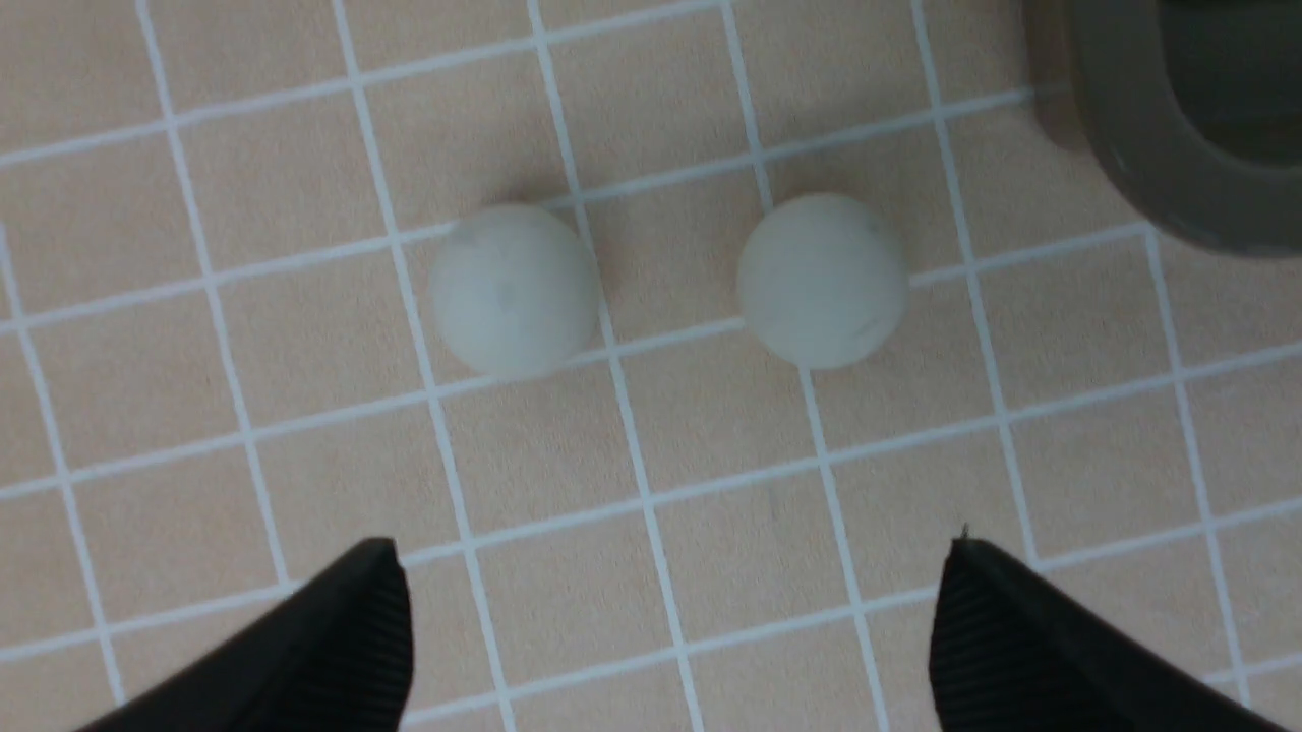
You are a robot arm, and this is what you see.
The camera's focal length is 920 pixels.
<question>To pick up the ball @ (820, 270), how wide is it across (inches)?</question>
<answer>Around 1.4 in.</answer>
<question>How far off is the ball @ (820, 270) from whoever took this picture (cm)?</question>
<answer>Around 19.4 cm.</answer>
